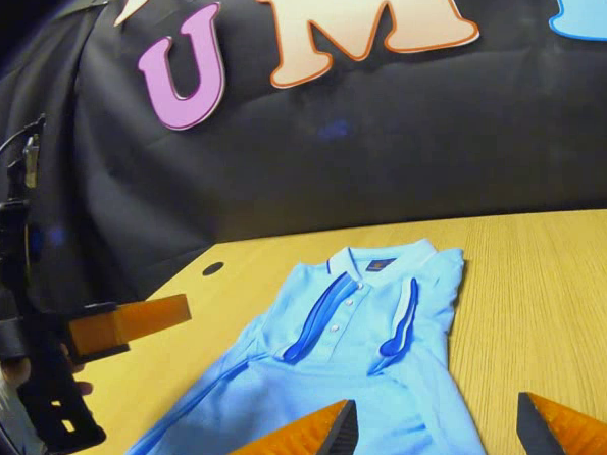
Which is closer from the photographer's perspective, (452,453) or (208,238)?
(452,453)

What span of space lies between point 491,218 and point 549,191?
11.8 centimetres

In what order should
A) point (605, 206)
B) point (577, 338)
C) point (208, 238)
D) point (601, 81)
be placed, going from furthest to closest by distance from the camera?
point (208, 238) > point (605, 206) > point (601, 81) > point (577, 338)

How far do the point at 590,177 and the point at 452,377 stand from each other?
44.7 centimetres

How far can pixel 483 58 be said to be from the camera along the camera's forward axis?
0.382 m

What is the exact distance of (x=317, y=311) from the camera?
363mm

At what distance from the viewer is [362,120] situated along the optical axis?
0.515 meters

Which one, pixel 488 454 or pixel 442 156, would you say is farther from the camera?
pixel 442 156

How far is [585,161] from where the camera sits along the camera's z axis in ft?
1.208

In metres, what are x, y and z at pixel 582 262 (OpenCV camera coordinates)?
(0.318, 0.040, 0.275)

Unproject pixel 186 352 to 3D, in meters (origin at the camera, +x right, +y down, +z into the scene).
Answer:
(-0.188, 0.189, 0.427)

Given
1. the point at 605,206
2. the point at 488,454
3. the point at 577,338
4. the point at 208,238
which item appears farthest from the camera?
the point at 208,238

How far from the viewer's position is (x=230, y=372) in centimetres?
33.2

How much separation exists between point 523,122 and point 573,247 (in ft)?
0.776

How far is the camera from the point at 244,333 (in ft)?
1.254

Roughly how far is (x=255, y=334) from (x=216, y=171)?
42.7 centimetres

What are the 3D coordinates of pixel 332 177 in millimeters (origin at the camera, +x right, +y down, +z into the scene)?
(48, -103, 588)

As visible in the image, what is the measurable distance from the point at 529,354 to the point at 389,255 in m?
0.275

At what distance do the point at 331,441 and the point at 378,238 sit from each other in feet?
1.507

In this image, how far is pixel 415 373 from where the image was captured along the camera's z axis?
0.230 m

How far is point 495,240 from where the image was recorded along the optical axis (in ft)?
1.296

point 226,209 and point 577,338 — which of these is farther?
point 226,209

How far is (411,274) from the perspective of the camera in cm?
38.5
